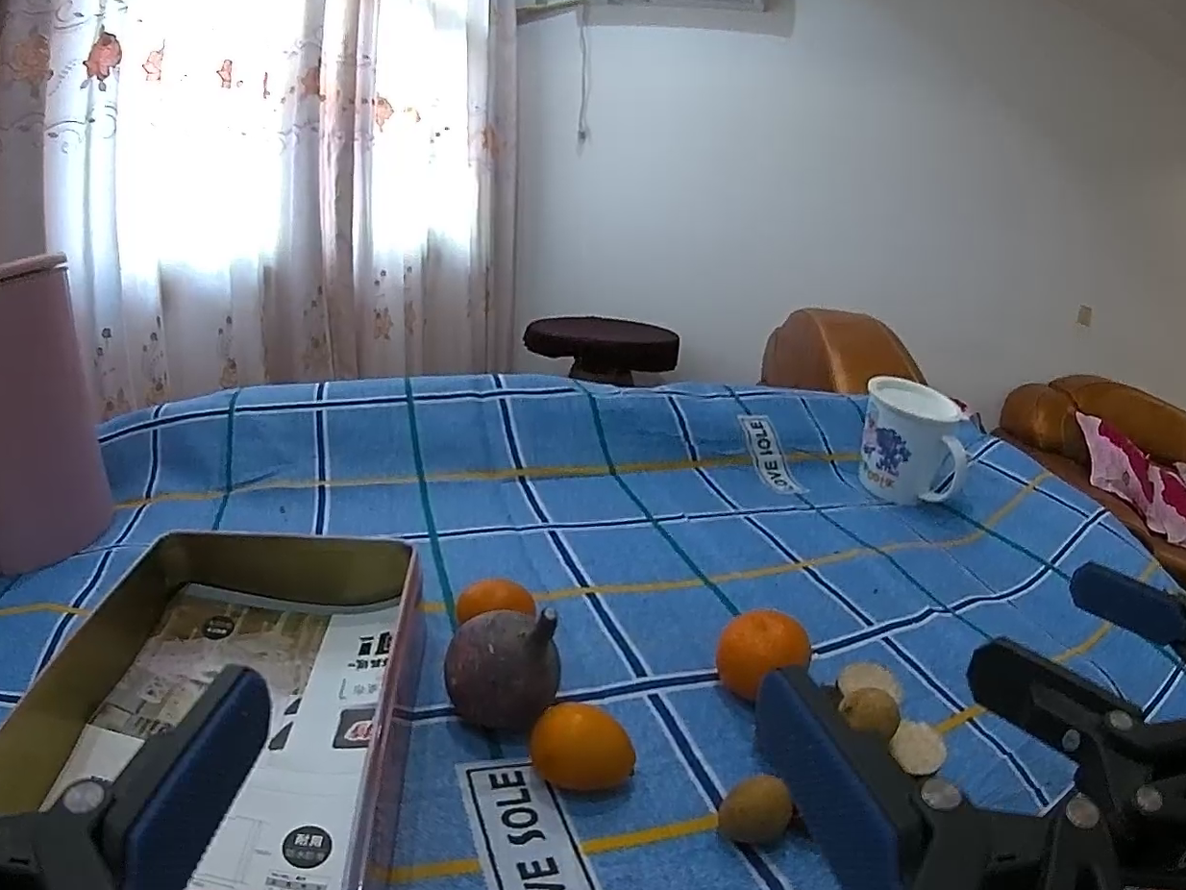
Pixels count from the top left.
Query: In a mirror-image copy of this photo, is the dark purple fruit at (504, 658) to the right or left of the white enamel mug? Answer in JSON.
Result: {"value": "right"}
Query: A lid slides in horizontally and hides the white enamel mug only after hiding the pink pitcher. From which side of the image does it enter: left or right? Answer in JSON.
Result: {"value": "left"}
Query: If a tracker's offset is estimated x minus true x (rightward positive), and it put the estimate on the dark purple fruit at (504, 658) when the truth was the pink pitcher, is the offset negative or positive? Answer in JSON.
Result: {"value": "positive"}
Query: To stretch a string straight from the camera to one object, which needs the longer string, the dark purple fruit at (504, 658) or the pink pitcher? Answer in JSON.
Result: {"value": "the pink pitcher"}
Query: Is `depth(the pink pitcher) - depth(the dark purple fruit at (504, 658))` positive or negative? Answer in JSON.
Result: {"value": "positive"}
